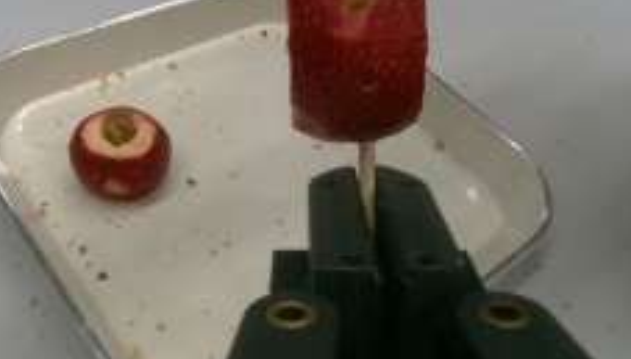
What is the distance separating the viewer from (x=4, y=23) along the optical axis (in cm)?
23.0

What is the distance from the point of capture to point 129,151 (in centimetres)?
17.5

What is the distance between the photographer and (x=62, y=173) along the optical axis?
7.36 inches

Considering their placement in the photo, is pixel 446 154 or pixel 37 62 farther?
pixel 446 154

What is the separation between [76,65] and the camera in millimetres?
209

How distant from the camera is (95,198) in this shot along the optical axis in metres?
0.183

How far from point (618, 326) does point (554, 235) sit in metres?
0.036

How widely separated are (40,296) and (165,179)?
0.169ft

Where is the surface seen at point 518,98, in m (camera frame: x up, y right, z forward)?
(0.035, 0.087, 0.262)

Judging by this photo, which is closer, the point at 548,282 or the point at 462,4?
the point at 548,282

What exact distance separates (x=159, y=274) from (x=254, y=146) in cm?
5.9

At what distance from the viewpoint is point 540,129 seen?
25.1 centimetres

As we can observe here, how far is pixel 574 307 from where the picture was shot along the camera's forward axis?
196 millimetres

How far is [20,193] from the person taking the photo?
179 millimetres

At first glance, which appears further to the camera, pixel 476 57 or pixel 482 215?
pixel 476 57

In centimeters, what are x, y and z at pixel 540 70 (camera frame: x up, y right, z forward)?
(4.9, 10.3, 27.8)

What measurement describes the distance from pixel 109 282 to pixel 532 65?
0.210 meters
